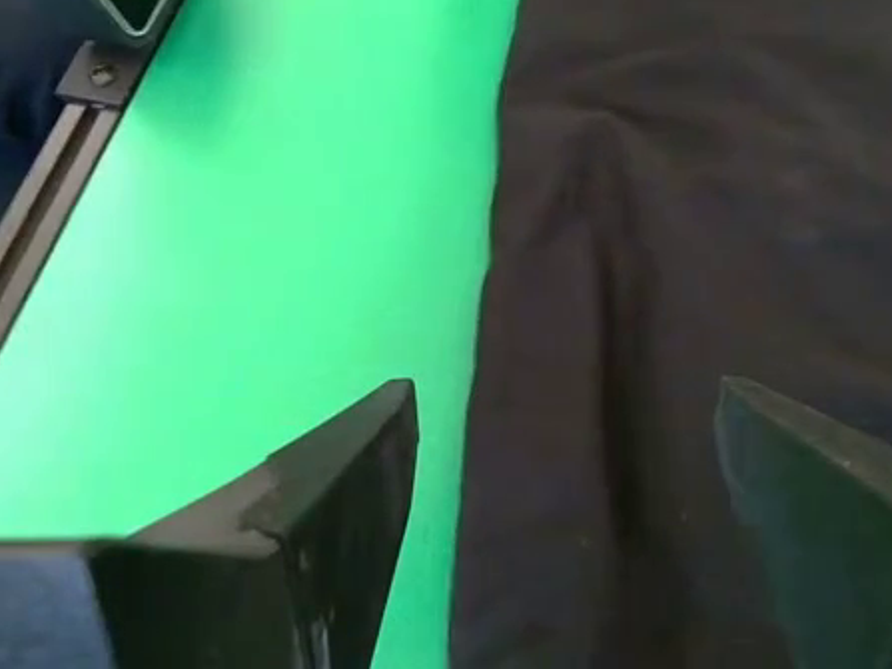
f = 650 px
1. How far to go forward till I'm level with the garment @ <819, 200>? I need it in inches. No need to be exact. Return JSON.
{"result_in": 3}
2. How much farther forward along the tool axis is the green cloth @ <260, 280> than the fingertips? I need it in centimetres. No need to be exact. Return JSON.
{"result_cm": 9}
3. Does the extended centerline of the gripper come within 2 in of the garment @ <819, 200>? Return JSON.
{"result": false}
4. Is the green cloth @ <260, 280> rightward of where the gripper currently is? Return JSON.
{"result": false}
